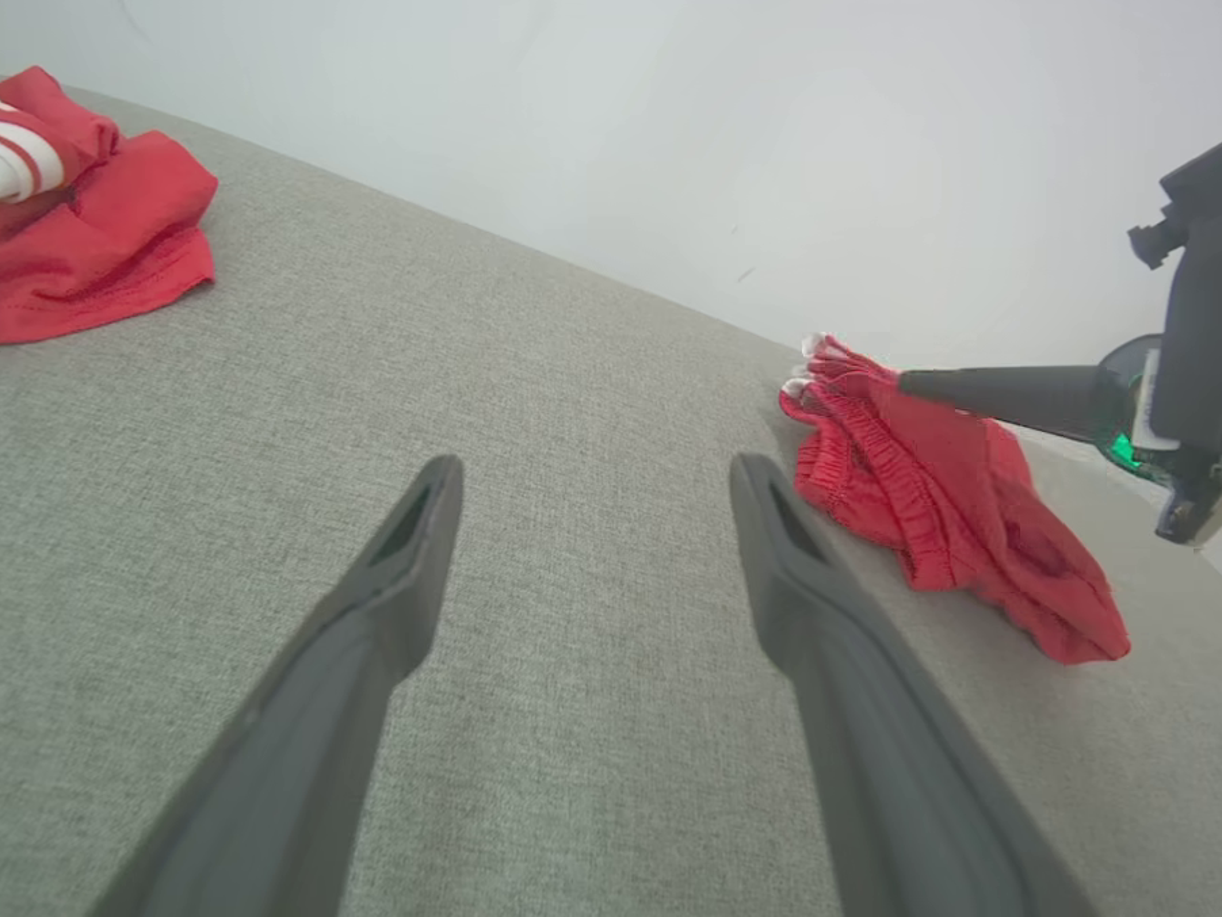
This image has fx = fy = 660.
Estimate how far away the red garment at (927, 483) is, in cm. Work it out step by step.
Physical size ≈ 19.2 cm
Edge pixels: (805, 385), (1129, 644)
Size in the image = √((1129 − 805)² + (644 − 385)²) = 415 px
Distance = focal length × physical size ÷ size in the image = 660 × 19.2 ÷ 415 = 30.5 cm
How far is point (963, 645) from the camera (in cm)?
29.6
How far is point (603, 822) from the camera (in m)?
0.188
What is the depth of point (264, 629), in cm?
18.7
